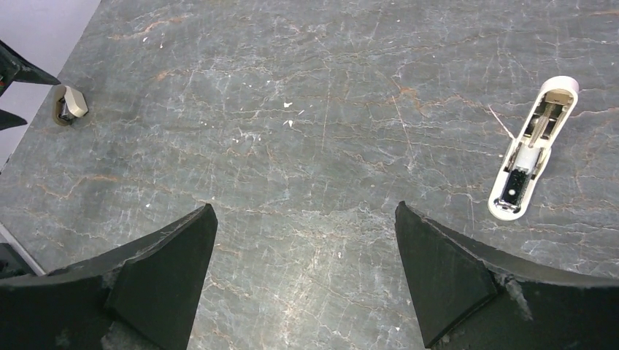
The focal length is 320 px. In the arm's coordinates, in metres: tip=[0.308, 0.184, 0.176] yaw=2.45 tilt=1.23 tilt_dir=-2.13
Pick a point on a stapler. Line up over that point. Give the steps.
Stapler: pixel (525, 160)
Spot straight below the gripper: (369, 245)
Gap right in the image ≈ 0.132 m
Gap up in the image ≈ 0.060 m
Image right, in the arm's axes = (cos(yaw), sin(yaw)) = (cos(2.45), sin(2.45)) = (-0.770, 0.638)
Image up, in the arm's axes = (-sin(yaw), cos(yaw)) = (-0.638, -0.770)
Move = gap right × image right + gap up × image up = 0.132 × (-0.770, 0.638) + 0.060 × (-0.638, -0.770) = (-0.140, 0.038) m
New position = tip + move = (0.308, 0.184) + (-0.140, 0.038) = (0.168, 0.222) m
Distance to move = √((-0.140)² + 0.038²) = 0.145 m
Already lined up (within 0.02 m)? 0.145 ≥ 0.02, so no
